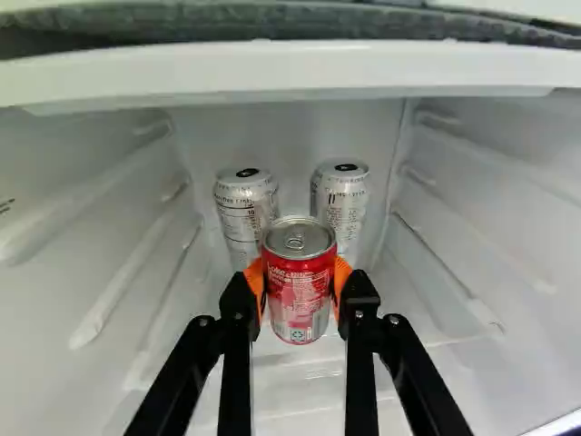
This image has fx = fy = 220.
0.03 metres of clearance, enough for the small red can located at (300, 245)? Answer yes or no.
No.
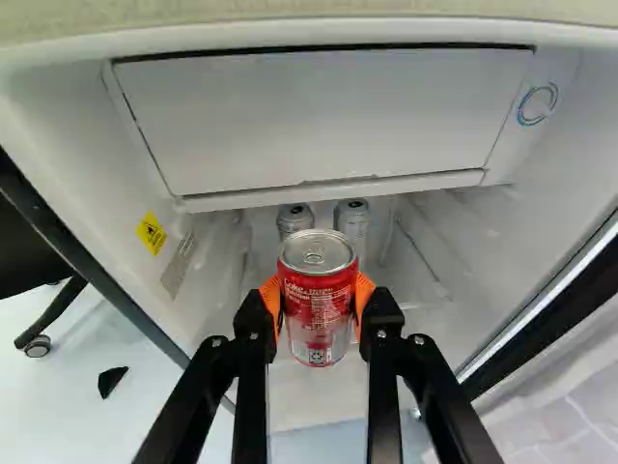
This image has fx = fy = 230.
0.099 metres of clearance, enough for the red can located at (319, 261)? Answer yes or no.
Yes.
